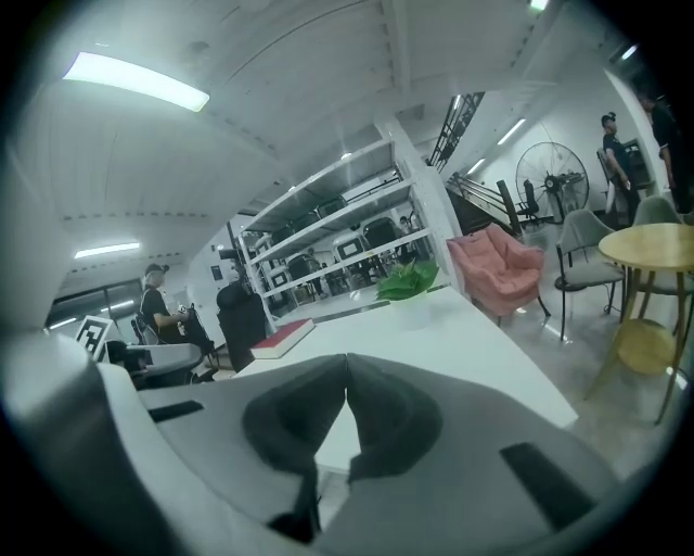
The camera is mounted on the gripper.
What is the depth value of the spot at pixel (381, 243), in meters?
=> Approximately 1.41 m.
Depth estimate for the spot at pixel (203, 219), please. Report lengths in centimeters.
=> 245 cm, roughly.
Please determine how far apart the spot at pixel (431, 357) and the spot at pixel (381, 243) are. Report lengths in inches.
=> 48 in or so.
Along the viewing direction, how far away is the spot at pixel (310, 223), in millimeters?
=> Roughly 1569 mm from the viewpoint.
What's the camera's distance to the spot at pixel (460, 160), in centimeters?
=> I'd say 366 cm.
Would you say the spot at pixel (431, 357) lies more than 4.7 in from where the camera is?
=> yes
